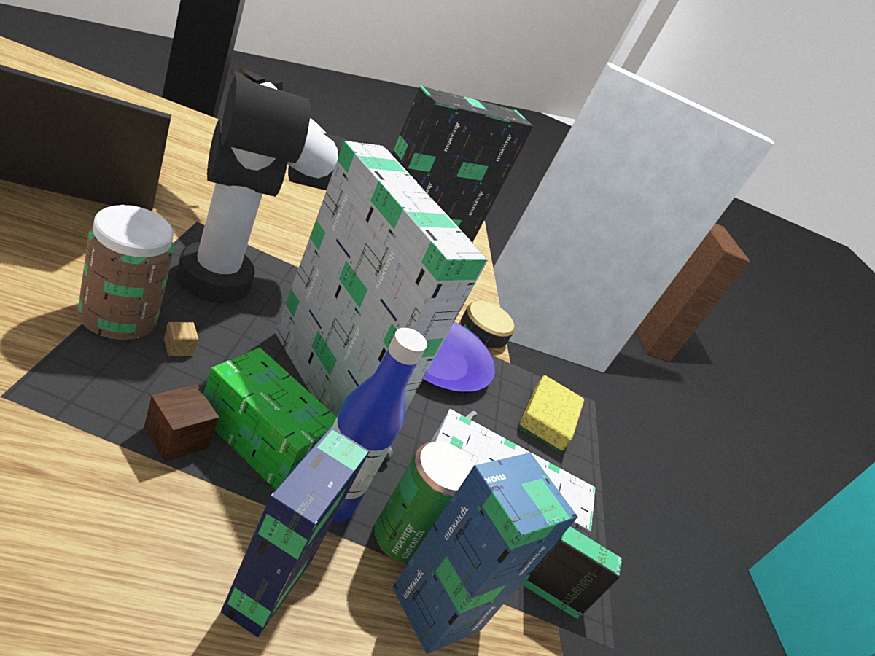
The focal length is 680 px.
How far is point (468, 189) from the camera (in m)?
1.075
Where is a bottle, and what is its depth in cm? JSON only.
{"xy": [378, 411], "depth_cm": 61.6}
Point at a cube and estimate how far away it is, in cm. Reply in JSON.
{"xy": [181, 339], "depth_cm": 77.2}
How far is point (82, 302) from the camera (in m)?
0.746
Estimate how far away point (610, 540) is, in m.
1.875
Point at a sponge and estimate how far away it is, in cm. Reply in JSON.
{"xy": [551, 415], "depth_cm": 94.3}
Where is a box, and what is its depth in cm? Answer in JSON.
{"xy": [292, 529], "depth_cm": 50.0}
